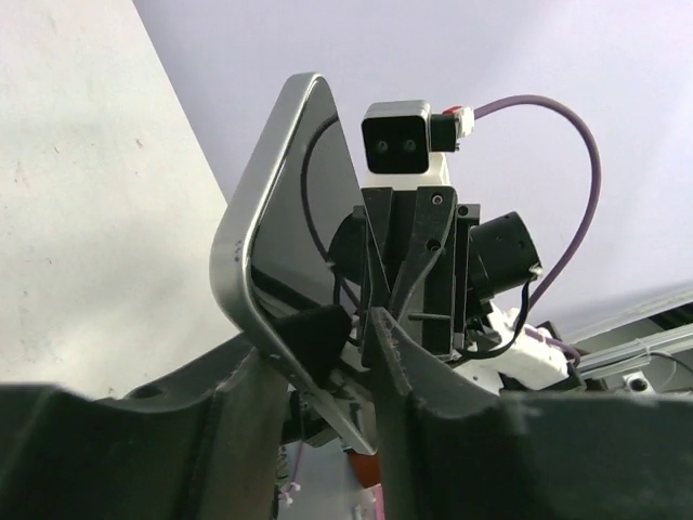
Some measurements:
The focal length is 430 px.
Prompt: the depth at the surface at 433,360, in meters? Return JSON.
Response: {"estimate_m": 0.096}

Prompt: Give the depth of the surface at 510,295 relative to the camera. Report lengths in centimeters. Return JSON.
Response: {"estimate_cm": 83.3}

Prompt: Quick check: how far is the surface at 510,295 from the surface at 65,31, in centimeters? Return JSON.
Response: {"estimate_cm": 79.7}

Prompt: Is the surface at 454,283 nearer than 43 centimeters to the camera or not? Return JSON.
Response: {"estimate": true}

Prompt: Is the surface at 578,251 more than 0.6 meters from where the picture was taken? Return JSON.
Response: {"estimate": true}

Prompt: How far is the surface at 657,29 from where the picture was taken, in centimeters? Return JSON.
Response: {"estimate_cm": 68.5}

